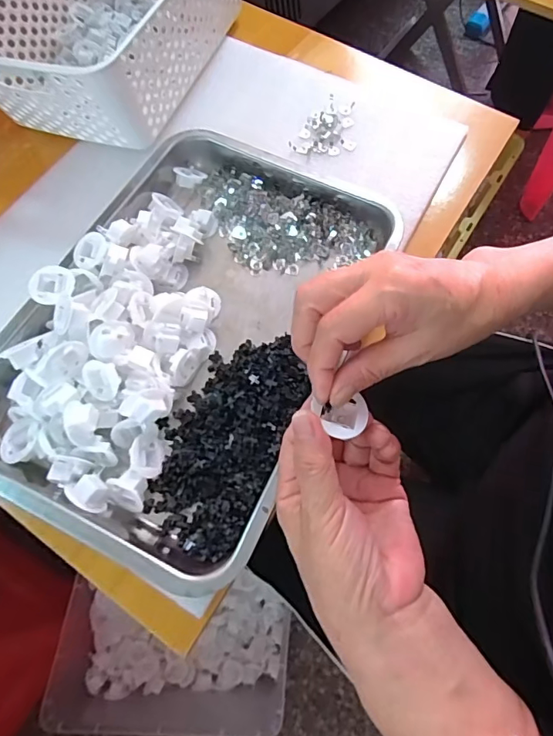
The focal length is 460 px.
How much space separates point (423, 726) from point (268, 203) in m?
0.42

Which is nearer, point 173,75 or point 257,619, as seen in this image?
point 173,75

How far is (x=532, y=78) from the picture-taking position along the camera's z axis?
767 millimetres

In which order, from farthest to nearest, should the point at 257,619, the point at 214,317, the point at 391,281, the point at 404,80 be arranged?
the point at 257,619, the point at 404,80, the point at 214,317, the point at 391,281

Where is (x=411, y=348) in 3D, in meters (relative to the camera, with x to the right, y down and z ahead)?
(0.078, -0.015, 0.252)

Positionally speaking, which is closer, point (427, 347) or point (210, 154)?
point (427, 347)

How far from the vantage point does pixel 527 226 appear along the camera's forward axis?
0.91 meters

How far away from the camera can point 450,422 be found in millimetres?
516

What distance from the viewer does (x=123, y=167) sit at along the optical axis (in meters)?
0.51

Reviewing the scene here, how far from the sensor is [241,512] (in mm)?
392

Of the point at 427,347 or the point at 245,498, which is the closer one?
the point at 427,347

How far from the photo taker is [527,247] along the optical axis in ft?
0.95

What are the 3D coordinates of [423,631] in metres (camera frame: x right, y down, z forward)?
(0.081, 0.130, 0.261)

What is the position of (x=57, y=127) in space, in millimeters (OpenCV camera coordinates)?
(-238, -281, 528)

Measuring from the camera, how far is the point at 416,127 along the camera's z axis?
1.554ft

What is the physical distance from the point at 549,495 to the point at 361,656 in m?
0.17

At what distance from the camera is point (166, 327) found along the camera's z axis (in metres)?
0.42

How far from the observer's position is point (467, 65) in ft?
3.20

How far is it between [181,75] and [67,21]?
0.586 feet

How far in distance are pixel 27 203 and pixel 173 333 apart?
249mm

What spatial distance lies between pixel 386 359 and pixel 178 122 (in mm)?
422

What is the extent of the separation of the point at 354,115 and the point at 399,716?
1.706 feet

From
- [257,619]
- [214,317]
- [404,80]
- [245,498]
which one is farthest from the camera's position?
[257,619]
